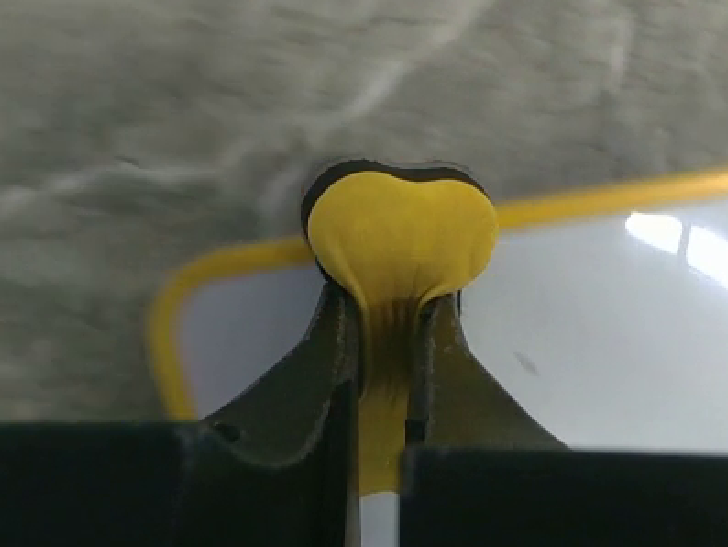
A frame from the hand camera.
What's the difference between how far pixel [618, 144] is and how far pixel [61, 193] is from the camera in cm?
Depth difference is 8.9 cm.

How far back from the lens is pixel [699, 90] in cm?
Somewhere near 28.5 cm.

Along the viewing direction, how far away is pixel [441, 279] in cm?
The camera is 13.1 cm from pixel [441, 279].

